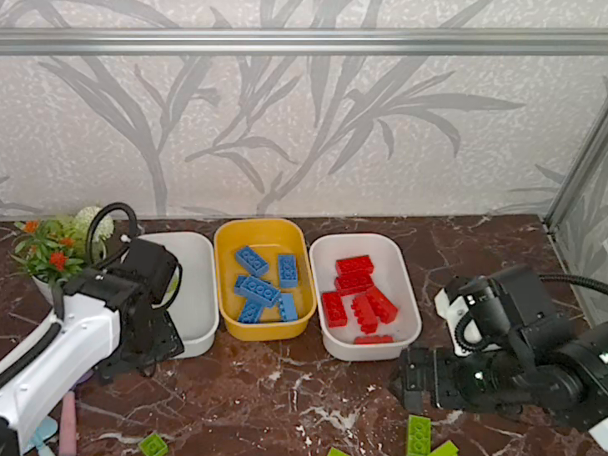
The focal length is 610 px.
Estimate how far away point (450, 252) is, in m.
1.187
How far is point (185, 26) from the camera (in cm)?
96.3
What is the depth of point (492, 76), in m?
1.037
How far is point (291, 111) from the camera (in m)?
1.089
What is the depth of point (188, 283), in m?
1.123
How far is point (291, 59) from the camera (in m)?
1.013
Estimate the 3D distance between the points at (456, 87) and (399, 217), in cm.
28.5
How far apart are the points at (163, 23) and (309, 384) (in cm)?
61.9
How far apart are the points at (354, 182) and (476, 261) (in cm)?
27.9
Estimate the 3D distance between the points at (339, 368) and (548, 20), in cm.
64.2
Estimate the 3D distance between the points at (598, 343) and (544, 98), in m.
0.729
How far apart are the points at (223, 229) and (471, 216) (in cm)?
52.8
